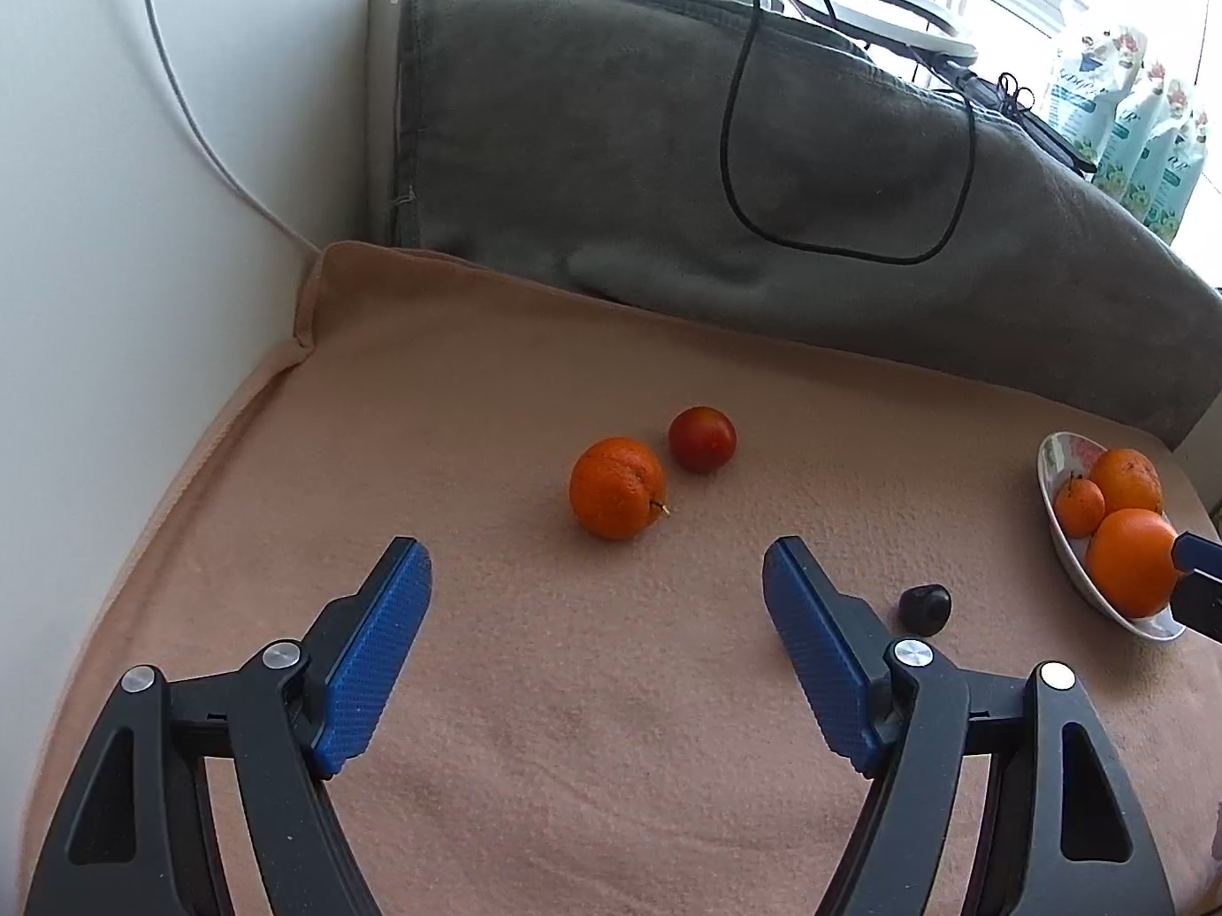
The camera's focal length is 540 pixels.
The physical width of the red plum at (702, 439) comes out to 3 centimetres.
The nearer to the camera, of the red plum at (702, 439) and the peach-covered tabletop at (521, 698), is the peach-covered tabletop.
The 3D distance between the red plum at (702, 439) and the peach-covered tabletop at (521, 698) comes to 14 centimetres.
